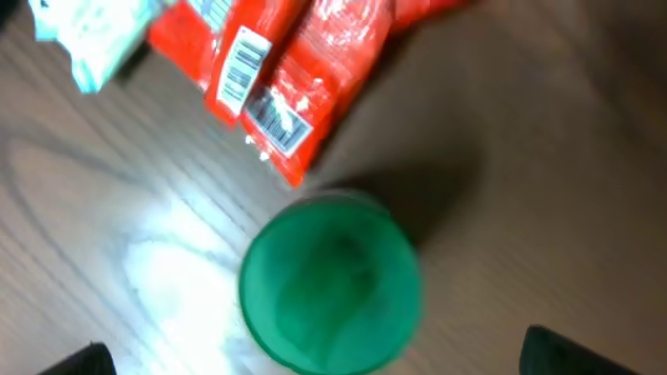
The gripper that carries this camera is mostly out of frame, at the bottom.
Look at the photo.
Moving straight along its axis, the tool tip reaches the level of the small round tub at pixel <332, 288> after 44 millimeters.
